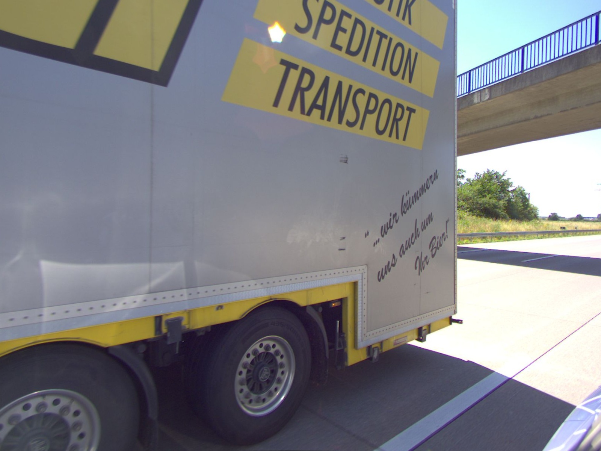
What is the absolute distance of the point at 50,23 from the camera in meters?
1.59

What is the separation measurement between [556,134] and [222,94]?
19.4m

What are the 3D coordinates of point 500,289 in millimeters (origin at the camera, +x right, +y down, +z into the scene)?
(4337, 1342, 8233)

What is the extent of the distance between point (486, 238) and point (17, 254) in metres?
32.6

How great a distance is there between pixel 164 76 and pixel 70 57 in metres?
0.45

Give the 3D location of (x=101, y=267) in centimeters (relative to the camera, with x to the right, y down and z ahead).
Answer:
(-93, 19, 172)

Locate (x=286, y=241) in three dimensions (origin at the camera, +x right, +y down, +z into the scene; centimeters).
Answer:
(-10, 10, 250)

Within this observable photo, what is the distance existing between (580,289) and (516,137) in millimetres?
11716

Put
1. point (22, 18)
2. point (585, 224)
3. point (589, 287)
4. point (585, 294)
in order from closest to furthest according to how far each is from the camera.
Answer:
point (22, 18), point (585, 294), point (589, 287), point (585, 224)

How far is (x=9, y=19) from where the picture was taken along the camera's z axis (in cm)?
148

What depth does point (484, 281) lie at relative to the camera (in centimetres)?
935

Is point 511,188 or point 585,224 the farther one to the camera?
point 585,224

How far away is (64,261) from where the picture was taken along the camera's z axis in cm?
163

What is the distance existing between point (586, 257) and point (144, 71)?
63.2ft

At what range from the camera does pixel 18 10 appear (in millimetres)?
1522

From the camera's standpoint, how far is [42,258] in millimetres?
1572

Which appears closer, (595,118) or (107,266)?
(107,266)

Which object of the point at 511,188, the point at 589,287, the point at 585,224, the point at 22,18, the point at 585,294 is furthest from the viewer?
the point at 585,224

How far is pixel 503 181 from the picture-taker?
2247 inches

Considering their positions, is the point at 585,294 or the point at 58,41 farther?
the point at 585,294

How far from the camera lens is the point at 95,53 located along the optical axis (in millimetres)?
1686

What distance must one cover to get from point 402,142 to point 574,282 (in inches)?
340

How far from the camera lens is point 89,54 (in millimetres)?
1686
